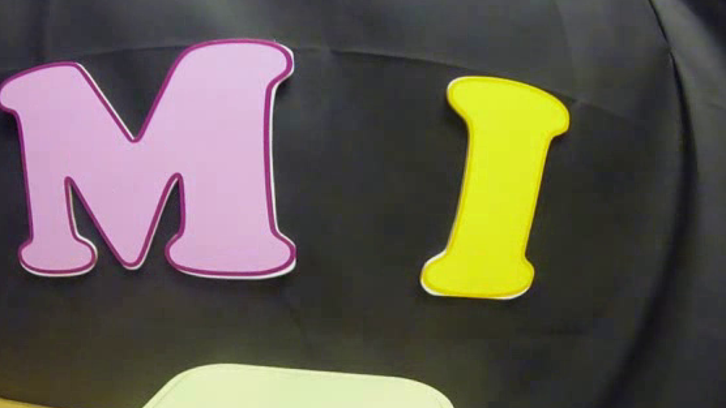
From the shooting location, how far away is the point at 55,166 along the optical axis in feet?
1.253

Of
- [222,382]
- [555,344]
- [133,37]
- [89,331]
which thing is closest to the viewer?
[222,382]

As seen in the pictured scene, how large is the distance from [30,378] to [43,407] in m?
0.101

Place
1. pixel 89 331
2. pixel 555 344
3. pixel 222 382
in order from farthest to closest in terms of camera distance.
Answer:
pixel 555 344 → pixel 89 331 → pixel 222 382

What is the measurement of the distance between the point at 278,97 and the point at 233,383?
0.315m

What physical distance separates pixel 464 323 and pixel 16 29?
0.704 metres

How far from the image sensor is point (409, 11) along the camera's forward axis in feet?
1.381

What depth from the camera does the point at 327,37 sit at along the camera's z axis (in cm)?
41.4

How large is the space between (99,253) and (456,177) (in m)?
0.422

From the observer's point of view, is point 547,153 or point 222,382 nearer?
point 222,382

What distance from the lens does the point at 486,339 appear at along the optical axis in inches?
20.55

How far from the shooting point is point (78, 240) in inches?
15.93

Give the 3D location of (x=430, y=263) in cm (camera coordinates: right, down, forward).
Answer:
(8.0, 7.4, 48.0)

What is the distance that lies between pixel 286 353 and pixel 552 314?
0.377 m

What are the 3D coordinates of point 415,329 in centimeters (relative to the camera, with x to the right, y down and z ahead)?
(7.2, 17.1, 50.2)

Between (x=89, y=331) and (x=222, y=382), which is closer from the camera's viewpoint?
(x=222, y=382)

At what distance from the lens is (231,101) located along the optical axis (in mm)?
408

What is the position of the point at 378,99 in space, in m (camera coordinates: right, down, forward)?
(0.023, -0.125, 0.433)

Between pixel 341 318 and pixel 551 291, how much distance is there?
29.2 cm

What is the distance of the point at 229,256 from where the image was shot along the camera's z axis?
441 mm

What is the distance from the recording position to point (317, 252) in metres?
0.460

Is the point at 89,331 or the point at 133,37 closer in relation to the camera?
the point at 133,37

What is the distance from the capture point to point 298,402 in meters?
0.244
